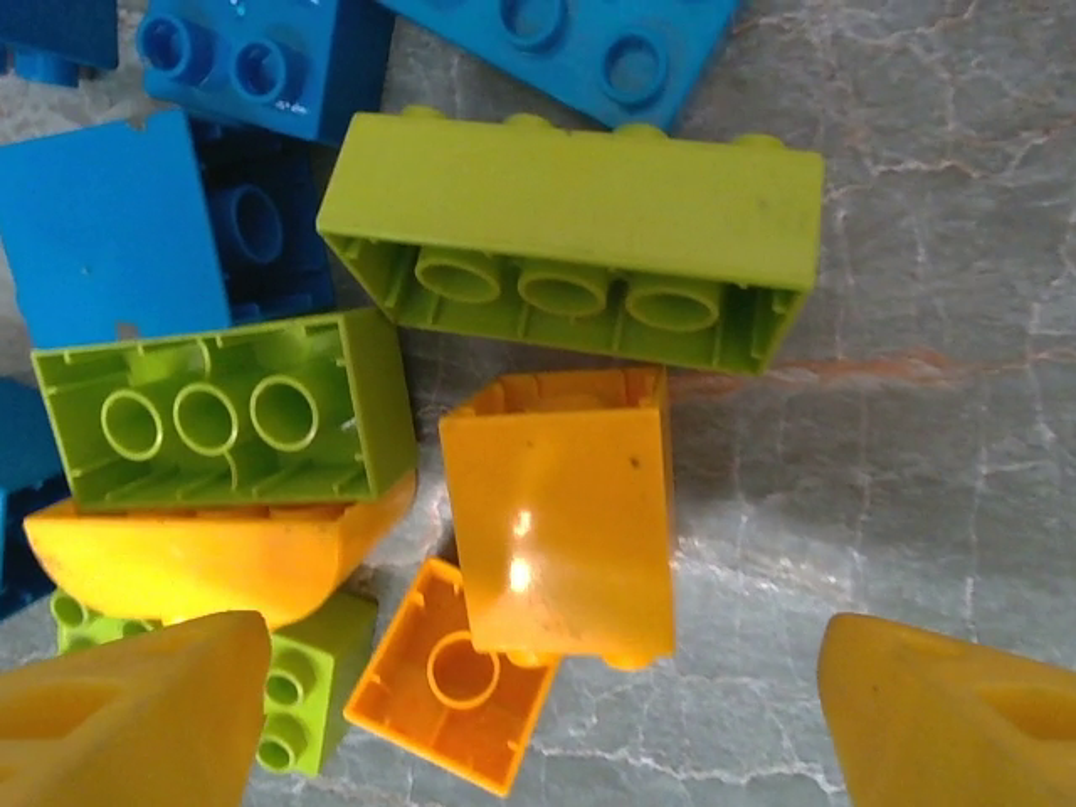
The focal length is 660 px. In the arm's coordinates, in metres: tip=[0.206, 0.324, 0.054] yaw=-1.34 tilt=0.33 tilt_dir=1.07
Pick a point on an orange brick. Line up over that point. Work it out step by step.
Orange brick: pixel (564, 513)
Spot straight below the gripper: (556, 623)
Error right in the image ≈ 0.001 m
Error up in the image ≈ 0.018 m
Image right, in the arm's axes = (cos(yaw), sin(yaw)) = (cos(-1.34), sin(-1.34)) = (0.229, -0.973)
Image up, in the arm's axes = (-sin(yaw), cos(yaw)) = (0.973, 0.229)
Move = error right × image right + error up × image up = 0.001 × (0.229, -0.973) + 0.018 × (0.973, 0.229) = (0.018, 0.003) m
Target = tip + move = (0.206, 0.324) + (0.018, 0.003) = (0.224, 0.327) m
Length of the move = √(0.018² + 0.003²) = 0.018 m
Lined up to begin with (within 0.02 m)? 0.018 < 0.02, so yes
